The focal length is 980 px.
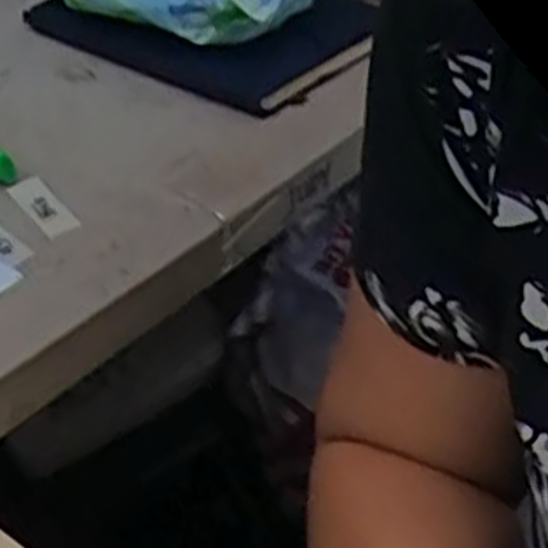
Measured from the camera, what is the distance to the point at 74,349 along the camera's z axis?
1.458 ft

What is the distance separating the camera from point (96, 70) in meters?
0.634

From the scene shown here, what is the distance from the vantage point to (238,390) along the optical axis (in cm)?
79.2

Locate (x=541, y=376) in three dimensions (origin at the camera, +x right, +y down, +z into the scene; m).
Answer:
(0.074, 0.028, 0.270)

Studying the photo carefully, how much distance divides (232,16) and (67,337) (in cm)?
24.0

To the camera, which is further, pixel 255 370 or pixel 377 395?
pixel 255 370

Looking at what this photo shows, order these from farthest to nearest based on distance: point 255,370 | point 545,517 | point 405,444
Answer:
point 255,370
point 405,444
point 545,517

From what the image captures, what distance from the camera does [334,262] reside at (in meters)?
0.787

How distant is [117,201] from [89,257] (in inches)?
2.11

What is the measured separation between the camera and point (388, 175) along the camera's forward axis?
1.098 ft

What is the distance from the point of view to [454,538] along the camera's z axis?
0.333m

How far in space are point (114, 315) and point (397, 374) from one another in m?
0.144

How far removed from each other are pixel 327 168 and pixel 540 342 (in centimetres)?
31.1

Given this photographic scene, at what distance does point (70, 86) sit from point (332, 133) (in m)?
0.175

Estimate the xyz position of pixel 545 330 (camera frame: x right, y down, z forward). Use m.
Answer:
(0.072, 0.015, 0.263)

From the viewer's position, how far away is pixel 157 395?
0.801 metres

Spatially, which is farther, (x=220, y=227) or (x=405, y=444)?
(x=220, y=227)

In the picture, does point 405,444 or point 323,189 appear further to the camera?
point 323,189

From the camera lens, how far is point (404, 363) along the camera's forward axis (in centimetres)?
38.7

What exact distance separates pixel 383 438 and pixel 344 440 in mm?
18

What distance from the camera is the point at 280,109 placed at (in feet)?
1.916

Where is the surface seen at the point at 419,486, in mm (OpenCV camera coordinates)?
(53, 78, 355)

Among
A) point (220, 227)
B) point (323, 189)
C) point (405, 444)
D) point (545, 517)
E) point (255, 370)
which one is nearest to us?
point (545, 517)
